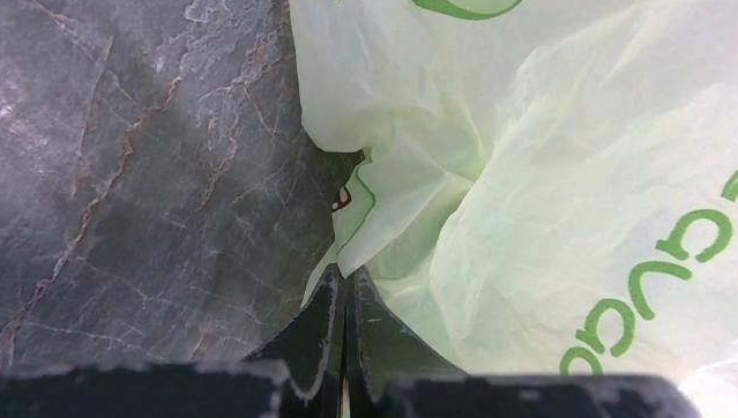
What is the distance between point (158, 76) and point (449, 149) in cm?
7.7

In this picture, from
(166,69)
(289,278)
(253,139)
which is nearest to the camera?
(166,69)

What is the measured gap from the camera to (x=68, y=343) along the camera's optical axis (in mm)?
112

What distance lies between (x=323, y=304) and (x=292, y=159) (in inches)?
2.62

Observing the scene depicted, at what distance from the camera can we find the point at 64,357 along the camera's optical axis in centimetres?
11.1

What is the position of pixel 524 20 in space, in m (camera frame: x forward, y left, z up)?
(0.119, -0.037, 0.045)

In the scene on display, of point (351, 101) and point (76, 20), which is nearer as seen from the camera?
point (76, 20)

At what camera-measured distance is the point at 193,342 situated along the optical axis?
0.140 m

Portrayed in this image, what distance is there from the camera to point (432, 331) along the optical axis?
0.449 ft

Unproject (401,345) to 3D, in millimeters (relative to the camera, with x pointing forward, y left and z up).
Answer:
(85, -5, -23)

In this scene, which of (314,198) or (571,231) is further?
(314,198)

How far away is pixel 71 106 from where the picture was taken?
10.4 cm

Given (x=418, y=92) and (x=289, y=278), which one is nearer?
(x=418, y=92)

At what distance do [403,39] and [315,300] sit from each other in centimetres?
7.3

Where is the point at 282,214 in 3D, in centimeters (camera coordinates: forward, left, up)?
(16.1, 2.8, -0.2)

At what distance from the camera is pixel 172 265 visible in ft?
0.429

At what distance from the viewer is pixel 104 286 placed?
11.7 centimetres

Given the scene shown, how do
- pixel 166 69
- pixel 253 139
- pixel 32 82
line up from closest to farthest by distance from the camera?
pixel 32 82 < pixel 166 69 < pixel 253 139

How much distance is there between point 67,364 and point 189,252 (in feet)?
0.128

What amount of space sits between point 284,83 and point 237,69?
18mm

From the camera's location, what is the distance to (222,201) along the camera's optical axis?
140 millimetres

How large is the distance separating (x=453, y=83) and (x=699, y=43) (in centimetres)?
5.4

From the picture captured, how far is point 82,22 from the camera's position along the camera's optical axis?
103 millimetres
